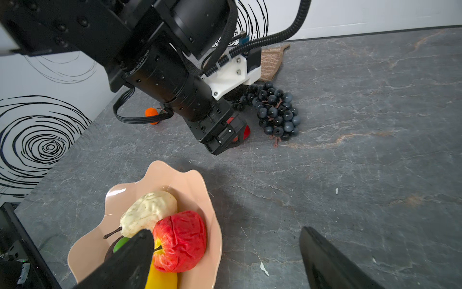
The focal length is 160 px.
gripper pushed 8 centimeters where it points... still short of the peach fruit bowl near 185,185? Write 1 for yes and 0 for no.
1
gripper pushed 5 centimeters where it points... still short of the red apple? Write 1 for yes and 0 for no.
1
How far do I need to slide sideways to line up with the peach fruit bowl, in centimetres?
Left: 6.9 centimeters.
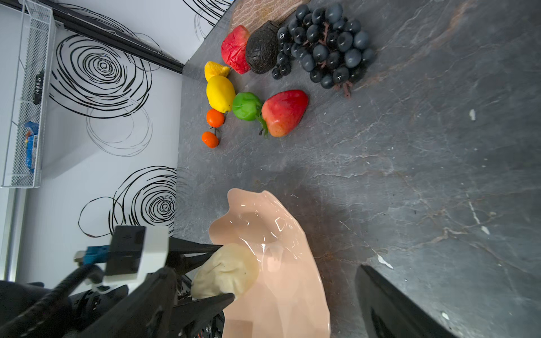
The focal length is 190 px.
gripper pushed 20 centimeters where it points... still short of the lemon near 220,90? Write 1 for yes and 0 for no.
1
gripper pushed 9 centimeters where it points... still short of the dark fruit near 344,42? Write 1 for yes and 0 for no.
1
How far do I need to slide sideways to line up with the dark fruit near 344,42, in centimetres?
Right: 9.2 centimeters.
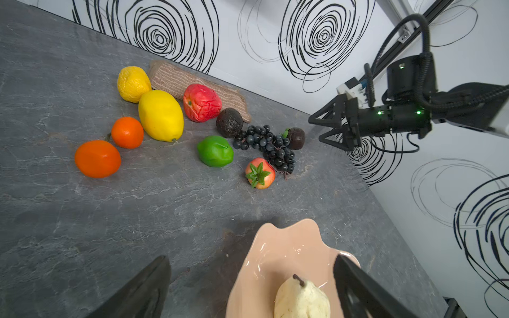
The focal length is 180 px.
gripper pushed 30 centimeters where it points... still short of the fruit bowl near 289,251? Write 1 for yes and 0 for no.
0
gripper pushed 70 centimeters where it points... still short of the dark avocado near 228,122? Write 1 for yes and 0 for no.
0
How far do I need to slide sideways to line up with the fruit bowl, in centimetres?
Right: 6.0 centimeters.
